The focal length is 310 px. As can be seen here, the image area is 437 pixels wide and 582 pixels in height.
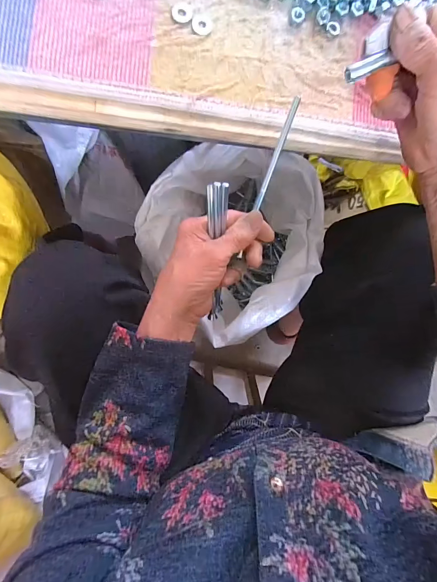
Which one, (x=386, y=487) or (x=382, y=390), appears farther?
(x=382, y=390)

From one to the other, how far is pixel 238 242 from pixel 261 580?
22.6 centimetres

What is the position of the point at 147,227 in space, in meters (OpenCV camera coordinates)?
(-0.089, -0.080, 0.387)

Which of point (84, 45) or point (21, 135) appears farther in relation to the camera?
point (21, 135)

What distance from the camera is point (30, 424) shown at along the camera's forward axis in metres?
0.456

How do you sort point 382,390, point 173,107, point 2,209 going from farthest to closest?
1. point 382,390
2. point 2,209
3. point 173,107

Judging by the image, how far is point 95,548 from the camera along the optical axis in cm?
23.2

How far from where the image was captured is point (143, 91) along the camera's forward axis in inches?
11.06

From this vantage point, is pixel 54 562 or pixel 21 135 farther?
pixel 21 135

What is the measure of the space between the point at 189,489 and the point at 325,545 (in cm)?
11.2

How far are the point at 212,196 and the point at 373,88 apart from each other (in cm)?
15.5

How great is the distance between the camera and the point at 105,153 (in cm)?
51.5

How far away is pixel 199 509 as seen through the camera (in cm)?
23.4

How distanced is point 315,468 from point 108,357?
0.200m

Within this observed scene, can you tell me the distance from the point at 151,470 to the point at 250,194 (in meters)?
0.523

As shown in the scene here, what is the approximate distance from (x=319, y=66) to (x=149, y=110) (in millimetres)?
173

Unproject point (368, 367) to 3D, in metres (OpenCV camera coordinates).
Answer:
(0.202, 0.104, 0.414)

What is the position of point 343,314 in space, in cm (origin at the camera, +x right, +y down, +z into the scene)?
(18.5, 3.5, 45.4)

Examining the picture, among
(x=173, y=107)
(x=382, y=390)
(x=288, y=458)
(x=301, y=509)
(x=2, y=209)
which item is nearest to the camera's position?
(x=301, y=509)

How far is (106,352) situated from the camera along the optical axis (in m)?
0.285

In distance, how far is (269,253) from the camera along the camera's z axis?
0.649 metres

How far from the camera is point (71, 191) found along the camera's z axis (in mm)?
525

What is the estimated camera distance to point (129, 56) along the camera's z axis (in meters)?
0.282
